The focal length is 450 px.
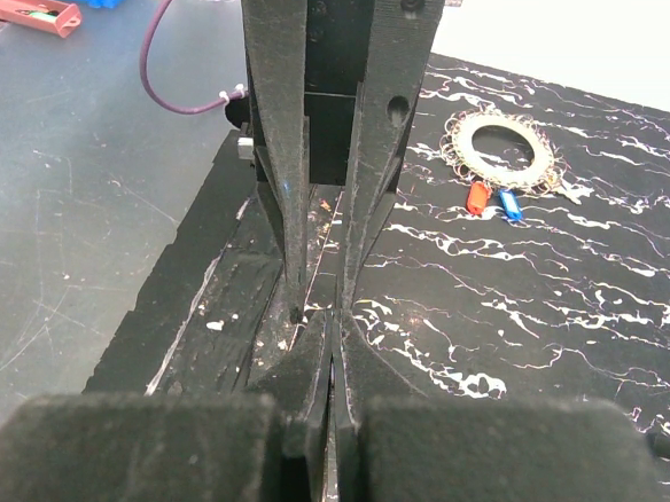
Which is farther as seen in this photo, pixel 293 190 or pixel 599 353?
pixel 599 353

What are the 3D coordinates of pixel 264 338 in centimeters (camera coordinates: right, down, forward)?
(-6.6, 8.2, 42.1)

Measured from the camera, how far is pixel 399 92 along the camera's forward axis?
6.14 inches

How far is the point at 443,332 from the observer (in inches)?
17.27

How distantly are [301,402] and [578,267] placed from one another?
0.515m

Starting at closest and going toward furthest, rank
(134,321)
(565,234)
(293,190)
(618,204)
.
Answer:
(293,190), (134,321), (565,234), (618,204)

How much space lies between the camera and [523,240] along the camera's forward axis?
0.519 meters

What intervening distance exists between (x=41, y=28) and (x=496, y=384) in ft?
2.487

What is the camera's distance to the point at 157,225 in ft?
1.564

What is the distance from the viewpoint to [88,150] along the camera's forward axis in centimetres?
52.8

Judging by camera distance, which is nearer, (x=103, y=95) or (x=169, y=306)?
(x=169, y=306)

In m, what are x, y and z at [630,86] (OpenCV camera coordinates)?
(0.480, -0.267, 0.726)

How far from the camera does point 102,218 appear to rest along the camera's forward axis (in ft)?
1.556

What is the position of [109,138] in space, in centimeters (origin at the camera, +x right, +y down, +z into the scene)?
(-27.2, -13.6, 54.4)

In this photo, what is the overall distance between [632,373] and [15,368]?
0.569 m

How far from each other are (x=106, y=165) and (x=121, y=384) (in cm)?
26.7

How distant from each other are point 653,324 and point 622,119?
0.362 m

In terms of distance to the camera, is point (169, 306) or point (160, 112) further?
point (160, 112)

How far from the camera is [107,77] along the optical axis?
0.608 meters

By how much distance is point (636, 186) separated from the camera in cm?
59.7

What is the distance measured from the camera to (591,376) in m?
0.429

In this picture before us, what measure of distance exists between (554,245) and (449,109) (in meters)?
0.251

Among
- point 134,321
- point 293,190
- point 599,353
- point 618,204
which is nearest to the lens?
point 293,190
